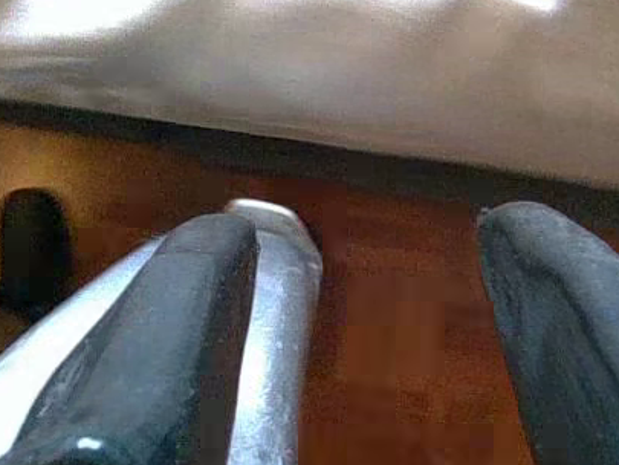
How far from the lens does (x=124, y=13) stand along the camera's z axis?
247 mm

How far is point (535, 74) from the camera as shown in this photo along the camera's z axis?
0.255 m

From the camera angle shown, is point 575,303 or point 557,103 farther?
point 557,103

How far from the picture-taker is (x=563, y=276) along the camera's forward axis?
70 millimetres

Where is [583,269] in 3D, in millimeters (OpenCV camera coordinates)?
(32, 4, 69)

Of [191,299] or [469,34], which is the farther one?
[469,34]

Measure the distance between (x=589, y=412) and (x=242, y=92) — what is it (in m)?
0.240

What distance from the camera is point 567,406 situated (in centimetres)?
6.8

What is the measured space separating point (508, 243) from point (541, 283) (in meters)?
0.014

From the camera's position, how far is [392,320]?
0.720 metres

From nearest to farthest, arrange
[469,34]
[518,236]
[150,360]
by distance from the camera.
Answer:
[150,360], [518,236], [469,34]

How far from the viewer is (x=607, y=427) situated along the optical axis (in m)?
0.060

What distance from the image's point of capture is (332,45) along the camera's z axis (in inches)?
9.80

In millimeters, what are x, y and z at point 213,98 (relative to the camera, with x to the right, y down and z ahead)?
(-45, -63, 285)

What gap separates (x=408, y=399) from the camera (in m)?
0.735

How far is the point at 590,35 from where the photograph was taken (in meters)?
0.242

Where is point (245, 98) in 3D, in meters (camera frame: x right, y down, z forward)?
(-0.030, -0.063, 0.283)

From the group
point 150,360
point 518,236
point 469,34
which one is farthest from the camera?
point 469,34

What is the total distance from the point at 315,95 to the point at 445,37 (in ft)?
0.212

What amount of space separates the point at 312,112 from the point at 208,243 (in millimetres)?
213

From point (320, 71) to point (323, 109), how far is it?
0.025 metres

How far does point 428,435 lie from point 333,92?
0.578 meters
